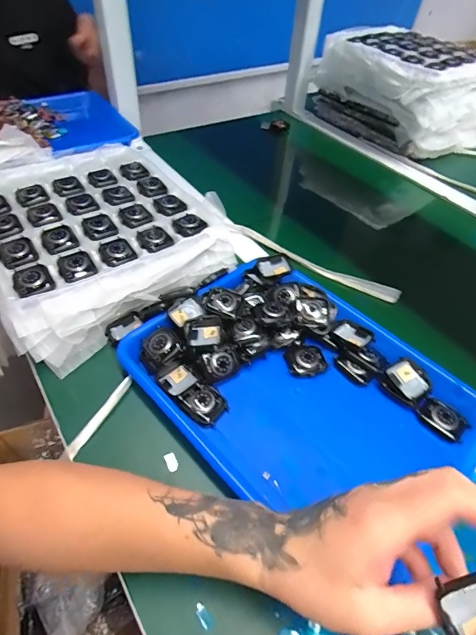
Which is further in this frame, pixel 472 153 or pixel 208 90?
pixel 208 90

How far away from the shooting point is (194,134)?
94.4cm

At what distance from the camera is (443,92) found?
0.703m

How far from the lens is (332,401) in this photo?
16.33 inches

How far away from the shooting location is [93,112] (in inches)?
30.85

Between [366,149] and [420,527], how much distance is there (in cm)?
83.4

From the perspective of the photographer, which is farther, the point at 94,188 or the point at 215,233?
the point at 94,188

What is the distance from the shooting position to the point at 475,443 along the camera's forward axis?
363mm

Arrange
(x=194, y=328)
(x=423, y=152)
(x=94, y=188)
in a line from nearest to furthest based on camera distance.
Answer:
(x=194, y=328) < (x=94, y=188) < (x=423, y=152)

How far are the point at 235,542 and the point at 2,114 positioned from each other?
0.805m

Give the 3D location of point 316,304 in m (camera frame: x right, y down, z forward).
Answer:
(0.090, -0.014, 0.442)

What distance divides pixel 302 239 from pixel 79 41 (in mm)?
820

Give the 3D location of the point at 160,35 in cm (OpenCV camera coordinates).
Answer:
(-20.5, -74.5, 100.8)

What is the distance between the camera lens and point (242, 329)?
423mm

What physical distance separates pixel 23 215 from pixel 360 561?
0.530 meters

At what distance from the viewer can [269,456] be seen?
38.6 cm

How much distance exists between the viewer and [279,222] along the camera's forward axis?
3.931 ft

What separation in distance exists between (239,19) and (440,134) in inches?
30.66

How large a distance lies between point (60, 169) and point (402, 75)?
0.634 metres

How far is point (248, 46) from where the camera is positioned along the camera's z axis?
4.297 feet

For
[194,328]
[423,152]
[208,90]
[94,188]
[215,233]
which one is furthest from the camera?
[208,90]

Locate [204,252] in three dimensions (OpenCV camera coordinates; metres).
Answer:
(-0.042, -0.082, 0.480)
